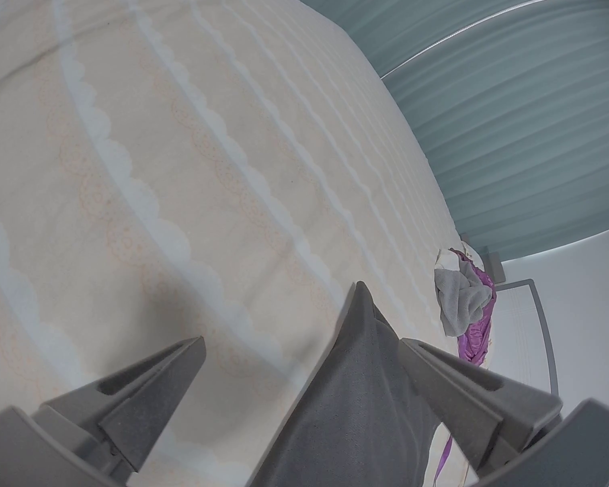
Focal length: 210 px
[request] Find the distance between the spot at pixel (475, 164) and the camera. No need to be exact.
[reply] That's 114 cm.
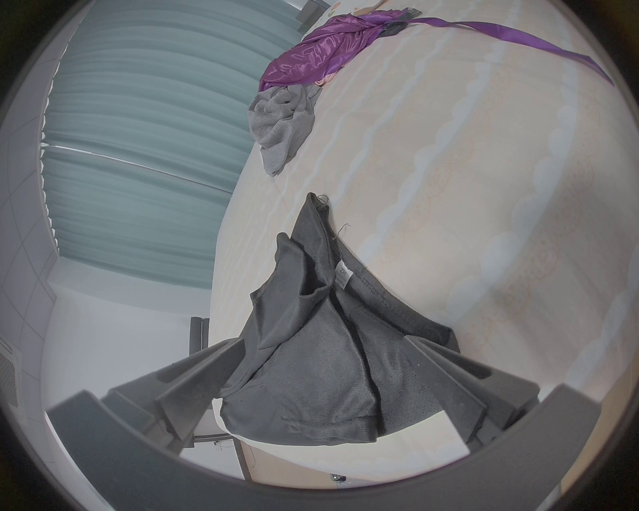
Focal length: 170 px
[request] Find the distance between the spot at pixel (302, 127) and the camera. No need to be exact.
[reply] That's 27 cm.
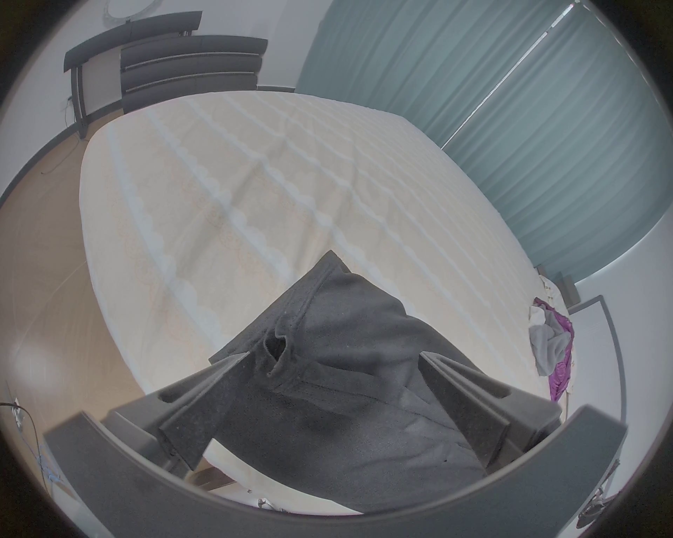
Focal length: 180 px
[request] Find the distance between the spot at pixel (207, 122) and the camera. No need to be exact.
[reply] That's 20 cm.
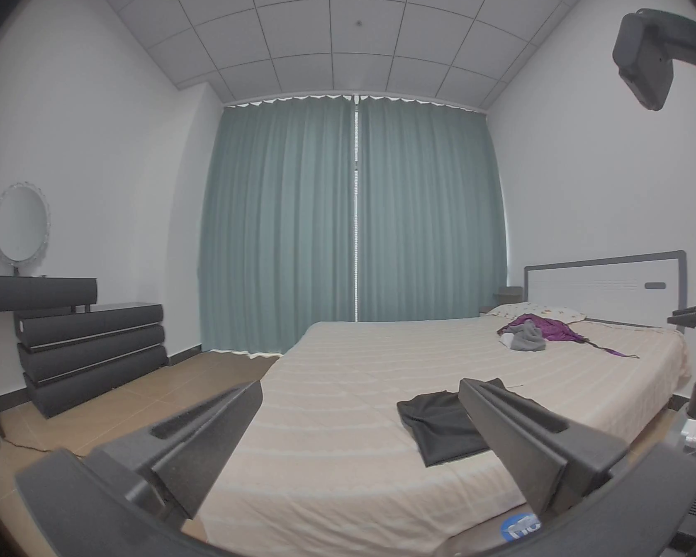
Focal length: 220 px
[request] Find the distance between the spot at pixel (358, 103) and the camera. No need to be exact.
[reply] That's 205 cm.
